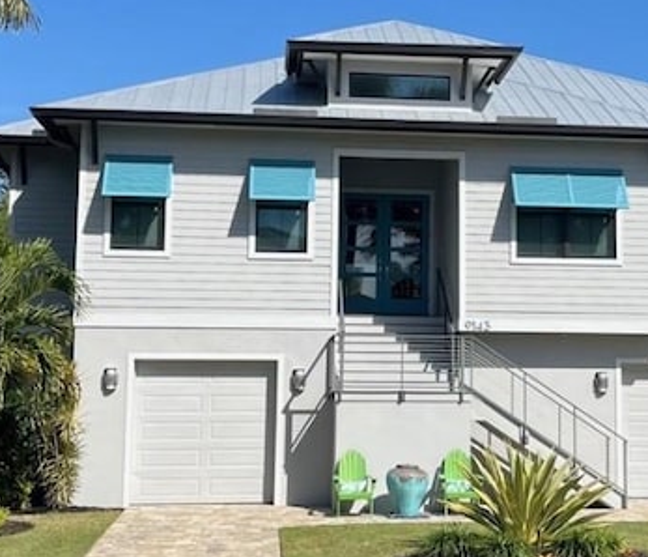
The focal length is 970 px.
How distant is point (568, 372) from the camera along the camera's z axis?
16621 mm

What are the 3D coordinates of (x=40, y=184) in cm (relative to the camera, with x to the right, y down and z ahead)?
(-509, -169, 1811)

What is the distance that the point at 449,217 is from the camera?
17.7 meters

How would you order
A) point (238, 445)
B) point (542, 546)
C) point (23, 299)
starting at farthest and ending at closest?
point (238, 445) > point (23, 299) > point (542, 546)

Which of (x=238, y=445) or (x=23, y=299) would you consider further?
(x=238, y=445)

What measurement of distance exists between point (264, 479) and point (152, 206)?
4939 mm

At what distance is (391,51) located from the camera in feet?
56.8

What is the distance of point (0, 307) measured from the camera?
13.4 m

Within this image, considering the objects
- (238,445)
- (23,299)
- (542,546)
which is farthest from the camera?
(238,445)

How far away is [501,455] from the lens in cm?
1553

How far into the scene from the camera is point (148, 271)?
16.5 m

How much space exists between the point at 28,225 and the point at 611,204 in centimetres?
1029

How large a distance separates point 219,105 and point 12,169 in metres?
3.95

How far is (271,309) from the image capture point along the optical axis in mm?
16466

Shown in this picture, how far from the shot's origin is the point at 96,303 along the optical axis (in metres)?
16.4

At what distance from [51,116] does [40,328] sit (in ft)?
11.9

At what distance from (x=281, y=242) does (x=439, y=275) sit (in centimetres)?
339

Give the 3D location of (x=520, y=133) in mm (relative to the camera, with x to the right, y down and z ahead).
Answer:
(3337, -2464, 16420)

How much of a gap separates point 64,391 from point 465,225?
706cm

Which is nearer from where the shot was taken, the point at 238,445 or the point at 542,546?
the point at 542,546

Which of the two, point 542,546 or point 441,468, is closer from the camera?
point 542,546

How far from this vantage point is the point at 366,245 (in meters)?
18.7

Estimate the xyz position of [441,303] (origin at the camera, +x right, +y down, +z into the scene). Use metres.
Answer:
(2.21, 0.47, 18.15)
